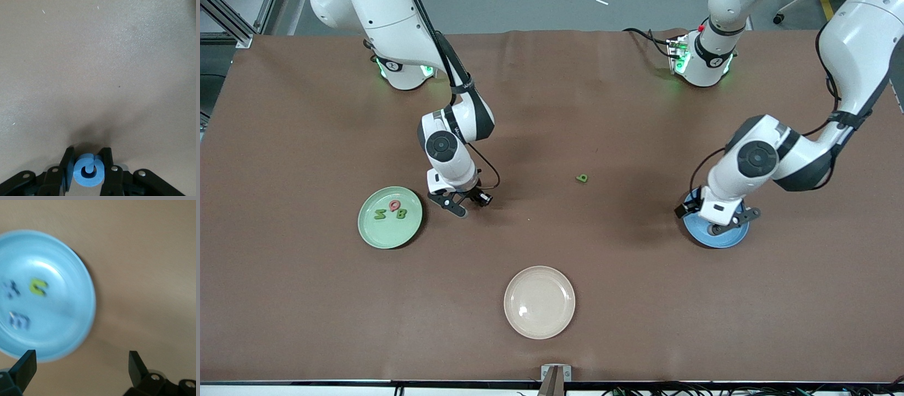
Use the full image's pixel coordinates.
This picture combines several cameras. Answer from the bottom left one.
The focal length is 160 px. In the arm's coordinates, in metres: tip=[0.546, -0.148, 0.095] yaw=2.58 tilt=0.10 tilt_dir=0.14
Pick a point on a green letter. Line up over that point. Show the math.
Green letter: pixel (38, 286)
Where the gripper would land: (90, 328)
Offset right in the picture ≈ -0.080 m
Offset up in the picture ≈ 0.071 m
Picture right, in the arm's axes = (cos(yaw), sin(yaw)) = (cos(2.58), sin(2.58)) = (-0.846, 0.533)
Picture up, in the arm's axes = (-sin(yaw), cos(yaw)) = (-0.533, -0.846)
Move = offset right * picture right + offset up * picture up = -0.080 * (-0.846, 0.533) + 0.071 * (-0.533, -0.846) = (0.030, -0.103) m
Target = tip + move = (0.546, -0.148) + (0.030, -0.103) = (0.576, -0.251) m
Distance to move = sqrt(0.030^2 + (-0.103)^2) = 0.107 m
Lined up to begin with (within 0.02 m)? 0.107 >= 0.02, so no
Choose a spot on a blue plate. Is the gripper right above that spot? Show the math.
Blue plate: pixel (31, 294)
Where the gripper would land: (90, 328)
Offset right in the picture ≈ -0.093 m
Offset up in the picture ≈ 0.058 m
Picture right, in the arm's axes = (cos(yaw), sin(yaw)) = (cos(2.58), sin(2.58)) = (-0.846, 0.533)
Picture up, in the arm's axes = (-sin(yaw), cos(yaw)) = (-0.533, -0.846)
Move = offset right * picture right + offset up * picture up = -0.093 * (-0.846, 0.533) + 0.058 * (-0.533, -0.846) = (0.048, -0.099) m
Target = tip + move = (0.546, -0.148) + (0.048, -0.099) = (0.594, -0.247) m
Distance to move = sqrt(0.048^2 + (-0.099)^2) = 0.110 m
Lined up (within 0.02 m)? 0.110 >= 0.02, so no
